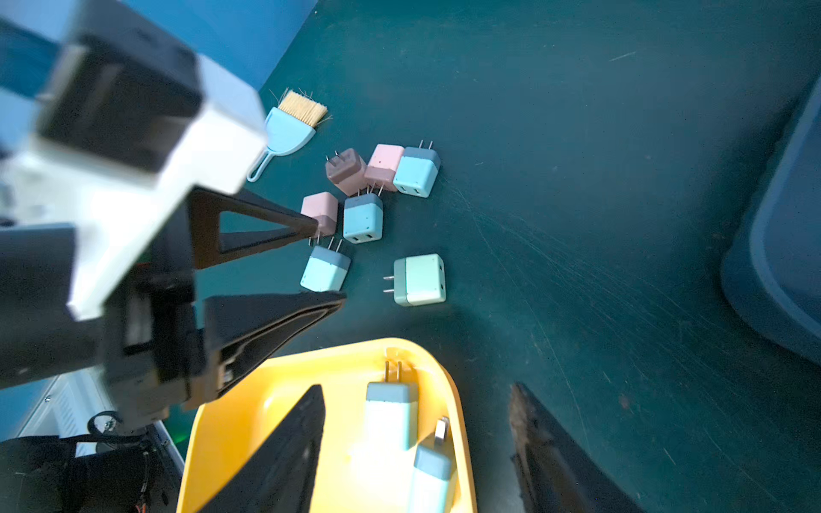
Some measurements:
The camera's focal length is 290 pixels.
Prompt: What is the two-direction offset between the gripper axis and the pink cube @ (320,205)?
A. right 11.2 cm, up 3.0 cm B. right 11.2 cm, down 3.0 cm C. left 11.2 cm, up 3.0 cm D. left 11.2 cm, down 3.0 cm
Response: D. left 11.2 cm, down 3.0 cm

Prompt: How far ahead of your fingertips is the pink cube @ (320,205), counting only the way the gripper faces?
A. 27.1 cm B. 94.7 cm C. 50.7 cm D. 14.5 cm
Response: A. 27.1 cm

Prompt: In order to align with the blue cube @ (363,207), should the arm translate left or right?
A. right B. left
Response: B. left

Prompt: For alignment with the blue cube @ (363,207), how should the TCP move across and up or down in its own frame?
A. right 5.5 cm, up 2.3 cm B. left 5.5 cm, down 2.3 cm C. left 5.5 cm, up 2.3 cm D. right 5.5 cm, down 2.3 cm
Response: B. left 5.5 cm, down 2.3 cm

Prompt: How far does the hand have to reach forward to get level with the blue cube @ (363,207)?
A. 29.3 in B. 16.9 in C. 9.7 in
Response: C. 9.7 in

